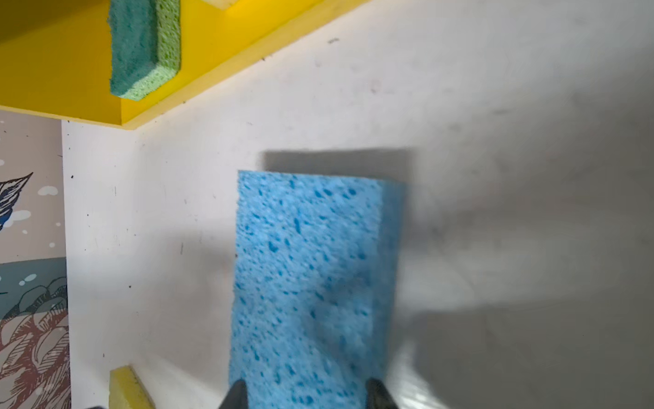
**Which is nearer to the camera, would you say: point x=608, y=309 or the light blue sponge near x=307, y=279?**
Point x=608, y=309

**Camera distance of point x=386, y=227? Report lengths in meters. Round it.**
0.10 m

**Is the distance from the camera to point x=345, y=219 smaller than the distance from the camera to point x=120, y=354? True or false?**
True

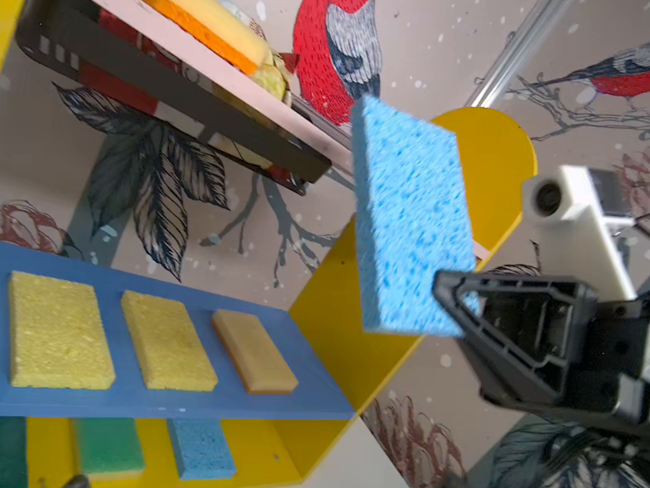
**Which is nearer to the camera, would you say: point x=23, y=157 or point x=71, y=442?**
Point x=71, y=442

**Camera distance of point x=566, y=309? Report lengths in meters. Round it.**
0.24 m

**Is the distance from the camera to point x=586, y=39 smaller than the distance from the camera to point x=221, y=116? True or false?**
False

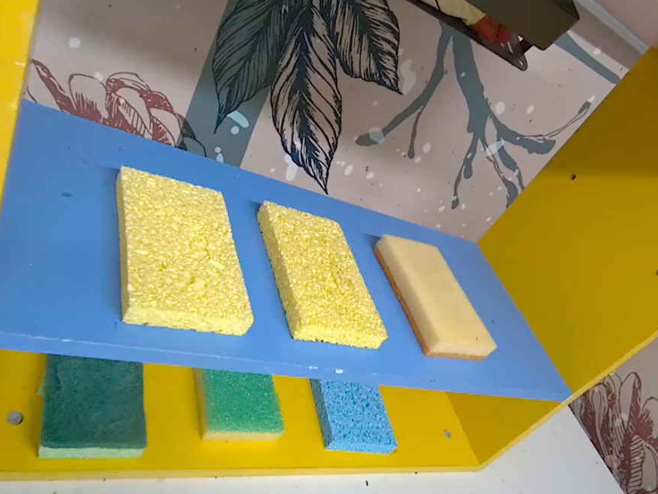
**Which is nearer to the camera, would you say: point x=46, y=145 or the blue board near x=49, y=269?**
The blue board near x=49, y=269

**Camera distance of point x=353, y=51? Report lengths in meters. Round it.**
0.62 m

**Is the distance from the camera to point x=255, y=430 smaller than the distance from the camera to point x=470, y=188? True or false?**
True

